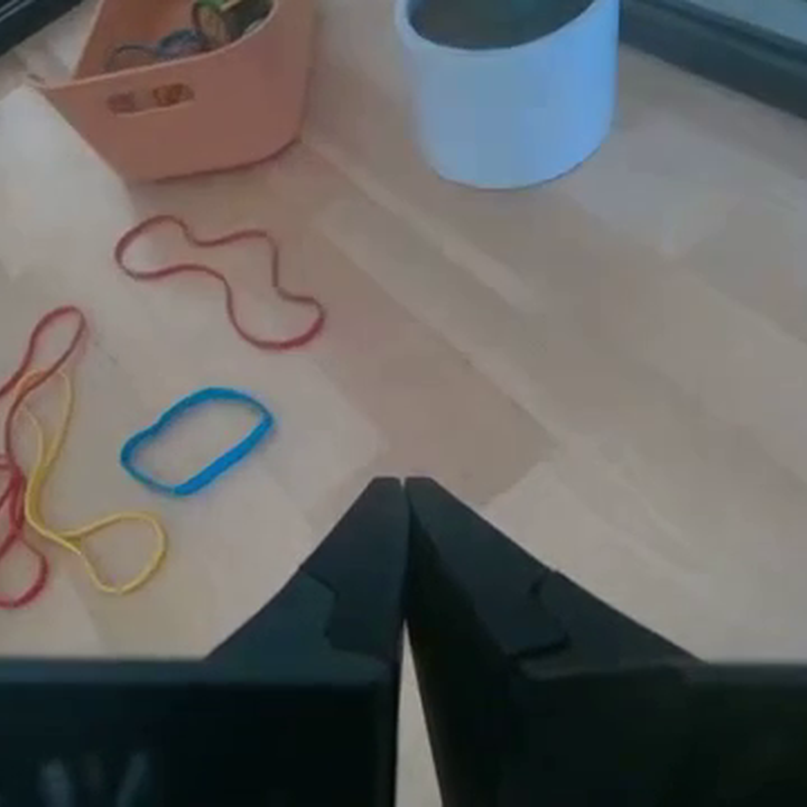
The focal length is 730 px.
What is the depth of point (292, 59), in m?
0.381
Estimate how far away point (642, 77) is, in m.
0.370
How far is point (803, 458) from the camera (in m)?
0.253
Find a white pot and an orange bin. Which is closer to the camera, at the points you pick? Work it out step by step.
White pot: at (514, 104), depth ≈ 30.9 cm
Orange bin: at (184, 115), depth ≈ 37.6 cm
Comparison: 30.9 < 37.6
Answer: white pot
